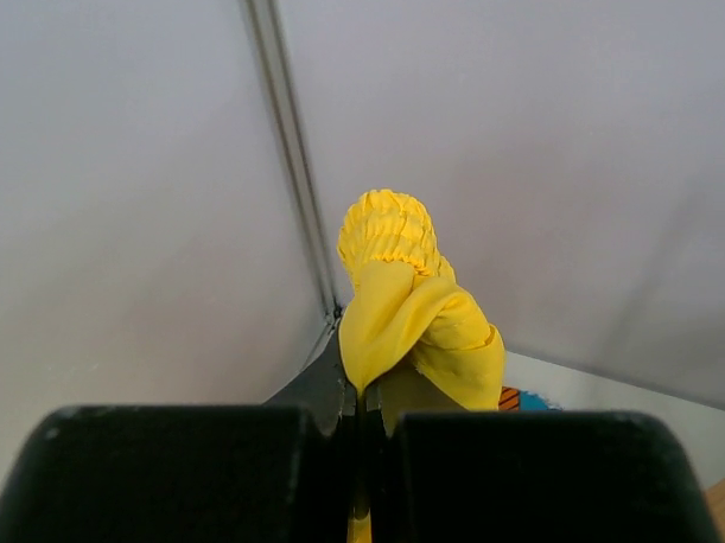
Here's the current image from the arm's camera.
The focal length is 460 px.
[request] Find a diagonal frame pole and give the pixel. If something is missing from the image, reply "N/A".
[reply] (287, 149)
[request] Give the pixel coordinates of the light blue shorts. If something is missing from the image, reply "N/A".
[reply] N/A
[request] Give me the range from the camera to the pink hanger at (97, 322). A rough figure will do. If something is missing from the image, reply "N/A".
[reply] N/A
